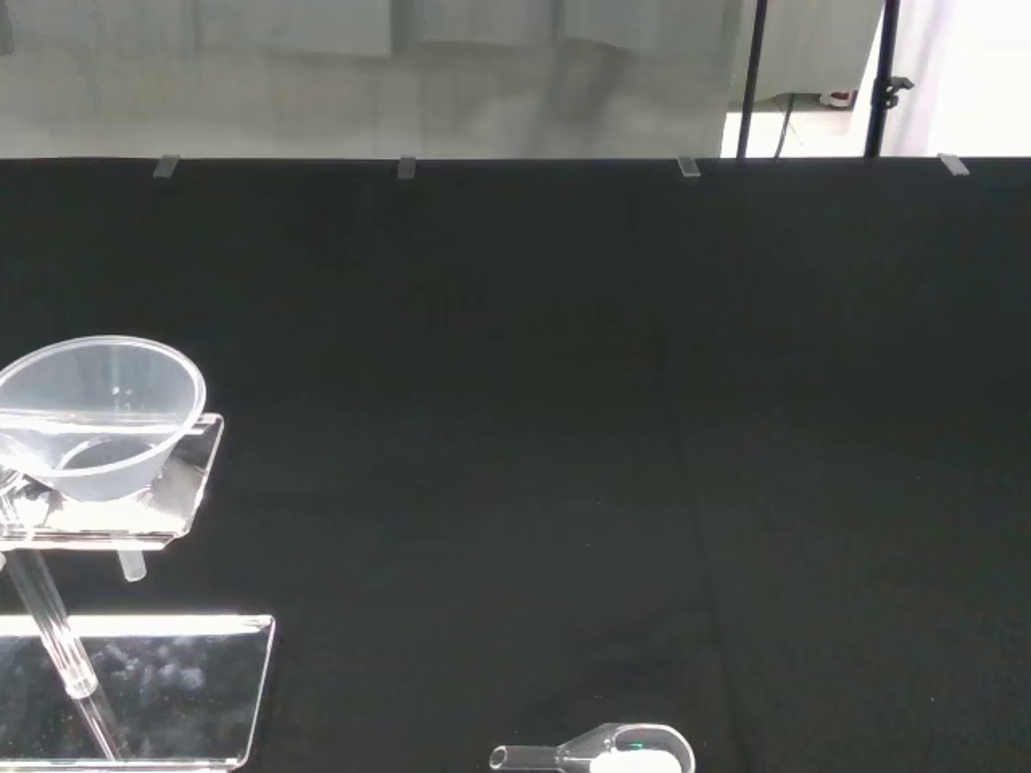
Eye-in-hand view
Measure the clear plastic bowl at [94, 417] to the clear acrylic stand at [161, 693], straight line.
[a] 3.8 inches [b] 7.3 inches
[b] 7.3 inches
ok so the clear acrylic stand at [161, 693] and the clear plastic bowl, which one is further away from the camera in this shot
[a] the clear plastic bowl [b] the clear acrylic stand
[b] the clear acrylic stand
